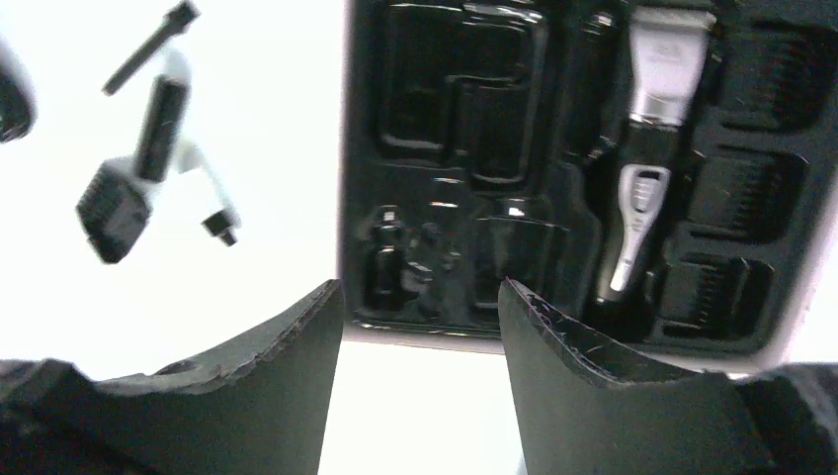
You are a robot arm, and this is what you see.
Query: Is the black comb attachment seen at <749, 180> small enough across to fit a 100 mm opening? Return JSON.
Result: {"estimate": true}
